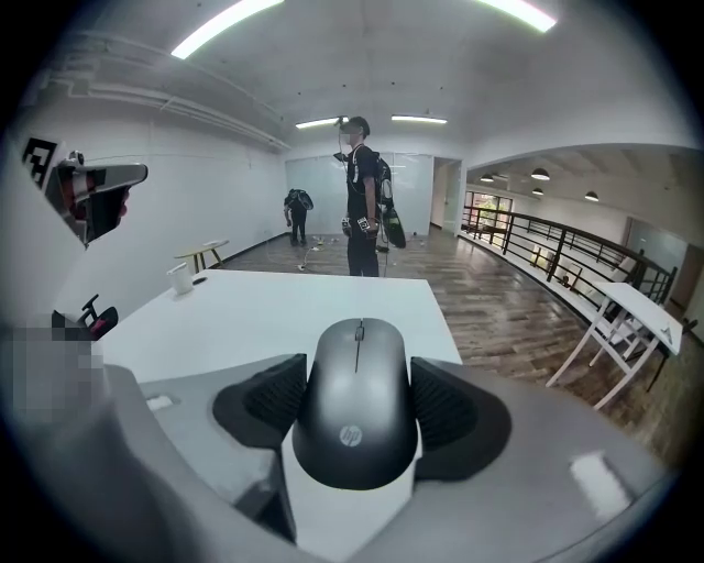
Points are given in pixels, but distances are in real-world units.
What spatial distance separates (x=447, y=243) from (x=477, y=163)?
6.971 feet

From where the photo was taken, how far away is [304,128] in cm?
331.4

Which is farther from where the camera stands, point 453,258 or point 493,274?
point 453,258

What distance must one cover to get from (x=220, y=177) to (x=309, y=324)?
3579 mm

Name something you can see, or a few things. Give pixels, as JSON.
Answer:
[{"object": "dark grey rounded computer mouse", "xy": [355, 401]}]

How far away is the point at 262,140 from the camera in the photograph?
258.2 cm

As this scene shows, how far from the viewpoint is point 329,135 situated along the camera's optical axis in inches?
134.50

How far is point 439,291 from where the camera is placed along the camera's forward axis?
1682mm

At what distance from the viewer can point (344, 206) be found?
421.5 centimetres

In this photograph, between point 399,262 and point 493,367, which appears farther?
point 399,262

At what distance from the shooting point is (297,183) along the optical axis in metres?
3.99

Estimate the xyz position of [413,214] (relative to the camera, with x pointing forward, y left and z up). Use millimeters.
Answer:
(4147, -1406, 1693)

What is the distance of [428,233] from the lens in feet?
14.54

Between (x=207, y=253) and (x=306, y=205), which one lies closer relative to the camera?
(x=207, y=253)

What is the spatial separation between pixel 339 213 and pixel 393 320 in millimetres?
4465

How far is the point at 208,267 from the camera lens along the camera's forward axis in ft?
7.43

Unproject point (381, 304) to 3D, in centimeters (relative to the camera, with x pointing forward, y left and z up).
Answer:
(33.1, -4.3, -5.0)

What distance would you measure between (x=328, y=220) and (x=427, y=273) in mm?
3268
